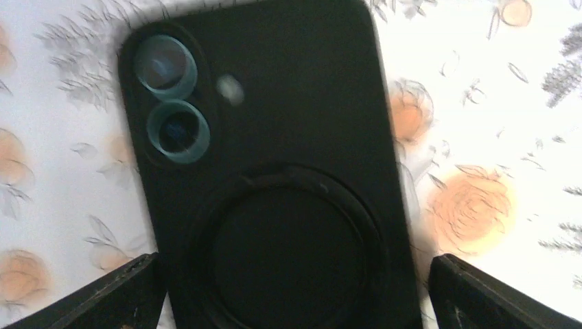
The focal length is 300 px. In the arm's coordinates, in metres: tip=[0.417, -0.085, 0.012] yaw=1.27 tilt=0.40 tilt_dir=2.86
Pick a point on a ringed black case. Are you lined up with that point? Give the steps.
Ringed black case: at (273, 197)
Going straight down, the gripper lands at: (297, 270)
Offset right in the image ~ -0.007 m
Offset up in the image ~ 0.025 m
Image right, in the arm's axes = (cos(yaw), sin(yaw)) = (cos(1.27), sin(1.27)) = (0.296, 0.955)
Image up, in the arm's axes = (-sin(yaw), cos(yaw)) = (-0.955, 0.296)
Move = offset right * image right + offset up * image up = -0.007 * (0.296, 0.955) + 0.025 * (-0.955, 0.296) = (-0.026, 0.001) m
New position = tip + move = (0.417, -0.085) + (-0.026, 0.001) = (0.391, -0.084) m
Length of the move = sqrt((-0.026)**2 + 0.001**2) = 0.026 m
Lined up (within 0.02 m)? 0.026 >= 0.02, so no
